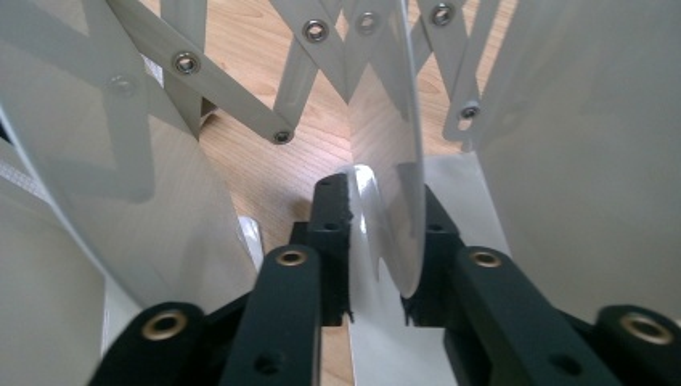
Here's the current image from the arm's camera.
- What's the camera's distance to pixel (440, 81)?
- 0.238 meters
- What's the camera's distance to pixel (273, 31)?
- 0.279 meters
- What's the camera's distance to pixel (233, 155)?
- 0.221 meters
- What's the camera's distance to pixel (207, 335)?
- 0.059 meters
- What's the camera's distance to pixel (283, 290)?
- 0.061 meters
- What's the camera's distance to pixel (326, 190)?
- 0.098 meters
